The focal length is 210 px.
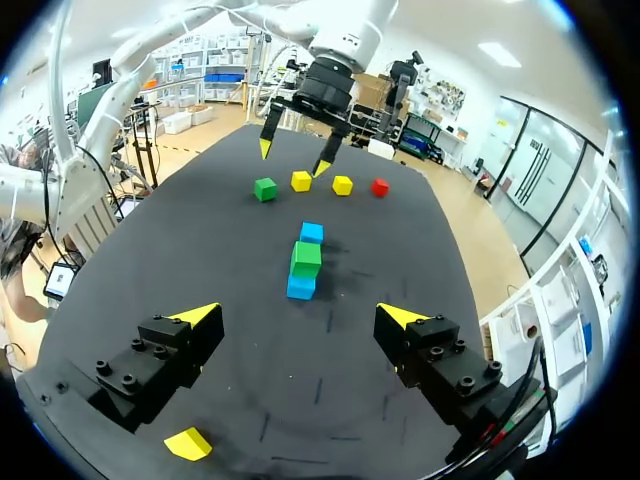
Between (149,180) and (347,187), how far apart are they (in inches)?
70.73

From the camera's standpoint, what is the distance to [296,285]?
9.54 inches

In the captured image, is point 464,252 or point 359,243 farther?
point 464,252

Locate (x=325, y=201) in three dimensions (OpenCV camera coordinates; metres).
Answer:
(0.039, -0.063, 0.421)

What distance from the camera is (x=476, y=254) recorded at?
166.4 cm

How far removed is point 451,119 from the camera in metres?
3.01

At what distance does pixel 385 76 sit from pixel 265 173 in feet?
11.60

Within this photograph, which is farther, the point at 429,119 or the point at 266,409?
the point at 429,119

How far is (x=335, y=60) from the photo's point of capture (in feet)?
0.74

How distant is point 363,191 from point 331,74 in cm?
29.3

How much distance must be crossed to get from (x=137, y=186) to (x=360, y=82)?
11.391ft

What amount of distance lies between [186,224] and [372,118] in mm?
3536

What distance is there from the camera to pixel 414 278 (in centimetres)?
31.9

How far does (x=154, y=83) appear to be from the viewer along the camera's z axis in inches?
66.94

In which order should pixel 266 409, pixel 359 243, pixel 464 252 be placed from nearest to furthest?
pixel 266 409 → pixel 359 243 → pixel 464 252

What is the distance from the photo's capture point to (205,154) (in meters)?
0.47

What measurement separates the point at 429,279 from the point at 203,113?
3.42m

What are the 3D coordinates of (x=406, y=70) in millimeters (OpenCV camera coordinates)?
(1129, -1828, 1651)

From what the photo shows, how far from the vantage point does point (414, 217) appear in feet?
1.48

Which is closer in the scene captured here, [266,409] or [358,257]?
[266,409]

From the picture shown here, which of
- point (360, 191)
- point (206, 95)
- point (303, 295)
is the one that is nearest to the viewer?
point (303, 295)

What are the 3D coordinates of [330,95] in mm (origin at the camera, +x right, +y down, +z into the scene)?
(30, -168, 218)

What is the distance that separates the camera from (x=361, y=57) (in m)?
0.21
